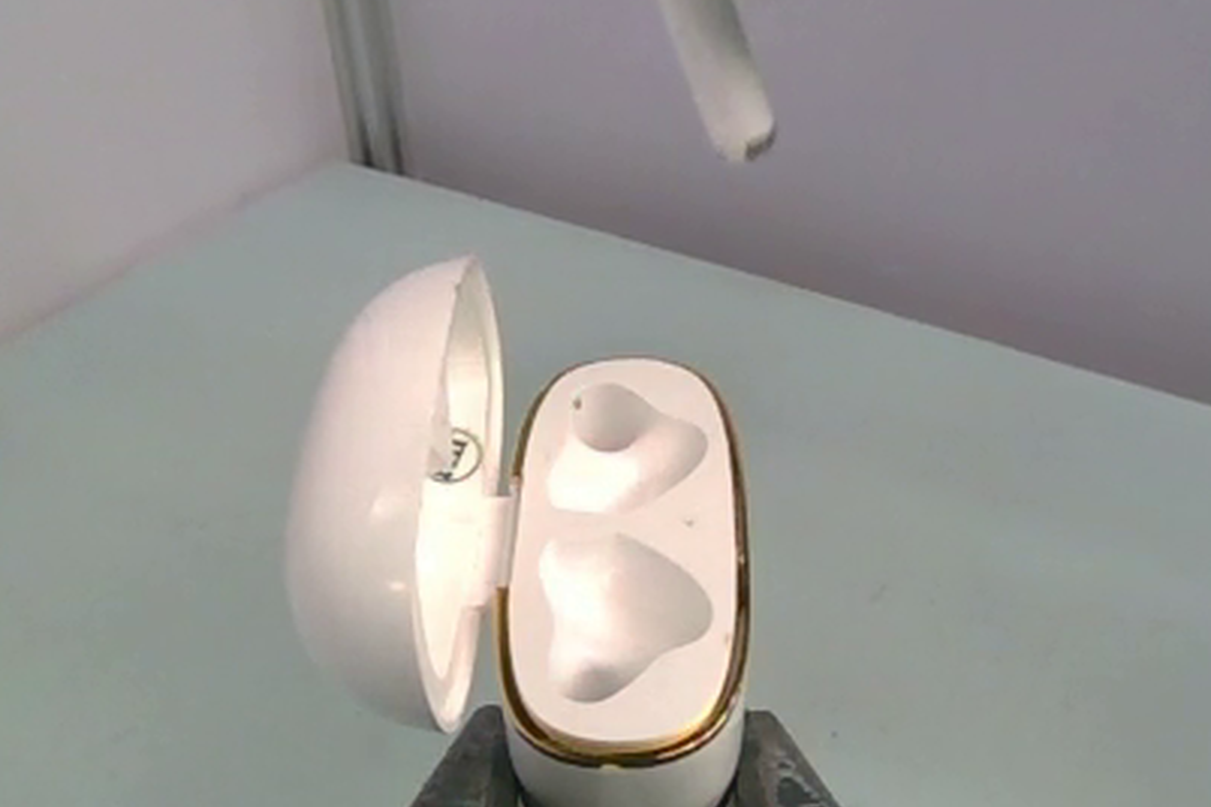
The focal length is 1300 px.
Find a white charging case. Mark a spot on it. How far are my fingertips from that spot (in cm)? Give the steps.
Where the fingertips would meet: at (641, 735), depth ≈ 14.9 cm
White charging case: at (585, 546), depth ≈ 12.1 cm
Ahead = object depth − fingertip depth = 12.1 − 14.9 = -2.8 cm
Right of the fingertips ≈ -0.5 cm
Down from the fingertips ≈ -2.1 cm
Distance = √(ahead² + right² + down²) = √((-2.8)² + (-0.5)² + (-2.1)²) = 3.5 cm
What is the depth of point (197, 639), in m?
0.529
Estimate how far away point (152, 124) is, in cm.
75.1
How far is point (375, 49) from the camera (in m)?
0.840
